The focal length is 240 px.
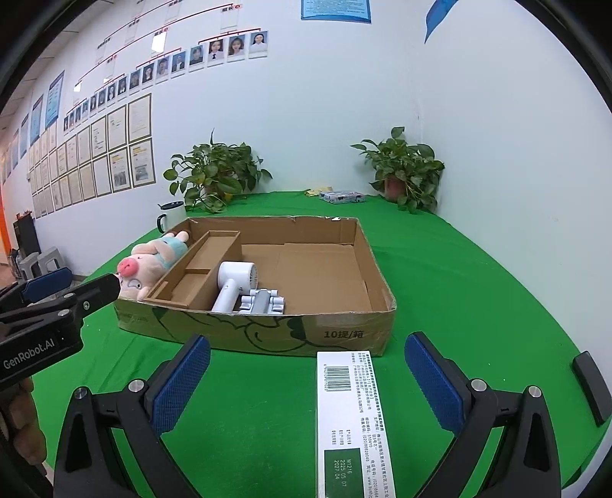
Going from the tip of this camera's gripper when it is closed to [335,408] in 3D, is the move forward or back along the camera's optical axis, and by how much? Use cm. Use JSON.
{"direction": "forward", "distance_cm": 5.4}

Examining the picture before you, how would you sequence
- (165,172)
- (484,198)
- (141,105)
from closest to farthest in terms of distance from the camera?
(484,198), (165,172), (141,105)

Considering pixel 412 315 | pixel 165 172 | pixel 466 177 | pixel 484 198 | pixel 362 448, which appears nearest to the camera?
pixel 362 448

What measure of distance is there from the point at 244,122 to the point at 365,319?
1242 millimetres

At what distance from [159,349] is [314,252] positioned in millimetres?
373

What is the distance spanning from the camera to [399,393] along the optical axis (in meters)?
0.226

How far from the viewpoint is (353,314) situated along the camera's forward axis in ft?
0.810

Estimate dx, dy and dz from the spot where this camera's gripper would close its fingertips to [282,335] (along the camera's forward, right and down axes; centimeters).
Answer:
(13.3, -2.9, 4.4)

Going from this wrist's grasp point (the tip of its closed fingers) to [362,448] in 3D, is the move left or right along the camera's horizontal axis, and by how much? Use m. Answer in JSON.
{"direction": "right", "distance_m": 0.044}

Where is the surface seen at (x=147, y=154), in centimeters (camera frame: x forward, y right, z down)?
(115.2, -103.6, -71.9)

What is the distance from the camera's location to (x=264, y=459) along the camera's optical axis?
0.529 feet

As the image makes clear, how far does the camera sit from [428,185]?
897 millimetres

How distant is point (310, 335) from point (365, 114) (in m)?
1.195

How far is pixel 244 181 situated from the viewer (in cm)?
108.3

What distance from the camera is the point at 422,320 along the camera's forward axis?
13.33 inches

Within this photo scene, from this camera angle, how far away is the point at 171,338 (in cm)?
28.0

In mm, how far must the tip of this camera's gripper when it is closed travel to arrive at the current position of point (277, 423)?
145

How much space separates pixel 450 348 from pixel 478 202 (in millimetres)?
601

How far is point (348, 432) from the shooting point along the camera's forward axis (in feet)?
0.522

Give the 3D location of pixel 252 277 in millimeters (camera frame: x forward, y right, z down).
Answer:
(373, -86, 20)

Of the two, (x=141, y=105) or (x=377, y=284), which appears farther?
(x=141, y=105)

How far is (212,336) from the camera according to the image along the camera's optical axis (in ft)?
0.889

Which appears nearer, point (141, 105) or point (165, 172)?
point (165, 172)

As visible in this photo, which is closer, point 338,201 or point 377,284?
point 377,284

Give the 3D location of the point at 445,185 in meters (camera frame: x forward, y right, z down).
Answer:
(0.849, 0.599, -0.342)

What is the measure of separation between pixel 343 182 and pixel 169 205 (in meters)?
0.901

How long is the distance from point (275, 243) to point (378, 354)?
14.77 inches
